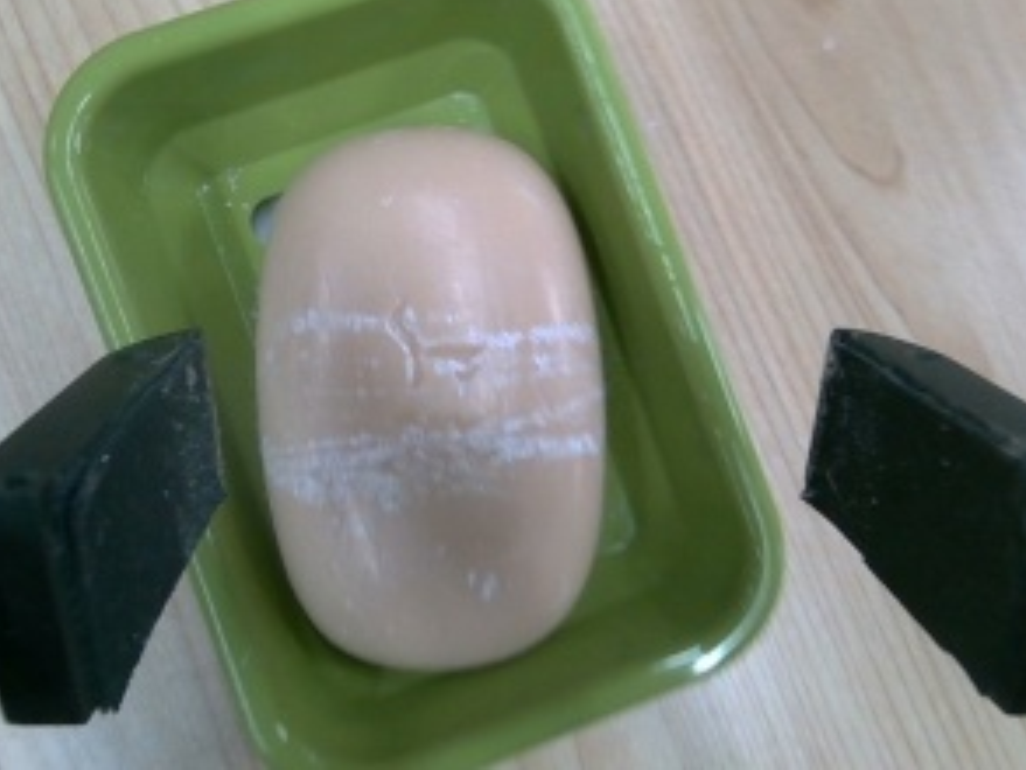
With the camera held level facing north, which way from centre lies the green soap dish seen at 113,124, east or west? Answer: west
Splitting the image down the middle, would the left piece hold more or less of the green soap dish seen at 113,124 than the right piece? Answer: more
